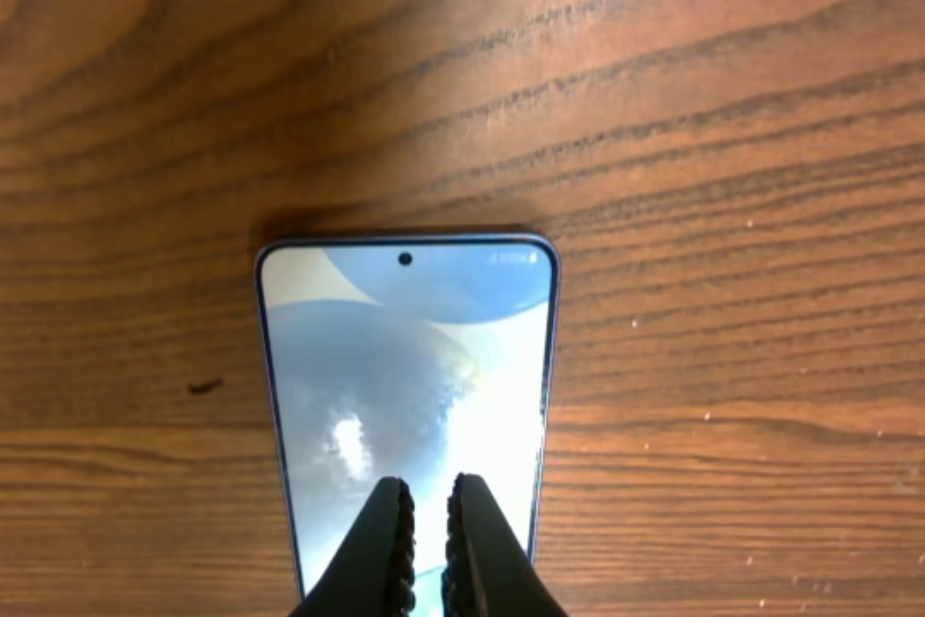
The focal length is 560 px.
Is the phone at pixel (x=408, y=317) within a radius of 10 cm around the gripper fingertips?
(A) No
(B) Yes
-> (B)
